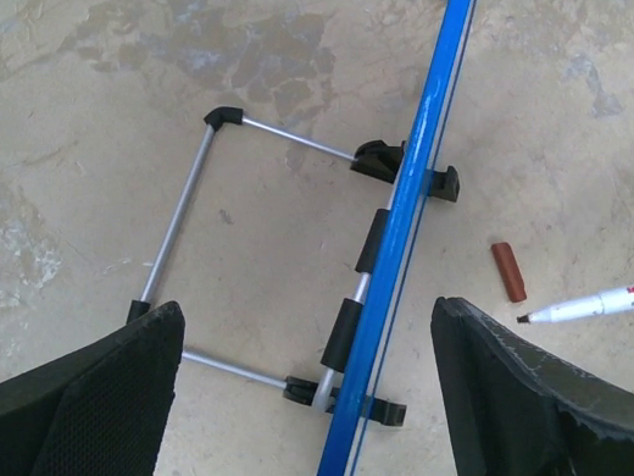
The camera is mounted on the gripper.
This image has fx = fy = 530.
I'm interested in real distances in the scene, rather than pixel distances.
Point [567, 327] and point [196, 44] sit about 32 cm from each other.
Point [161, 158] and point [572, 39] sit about 32 cm from each other.
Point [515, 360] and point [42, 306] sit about 29 cm from each other.
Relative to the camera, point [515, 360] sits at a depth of 10 cm.
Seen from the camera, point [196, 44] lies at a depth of 35 cm.
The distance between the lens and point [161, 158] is 33 cm.
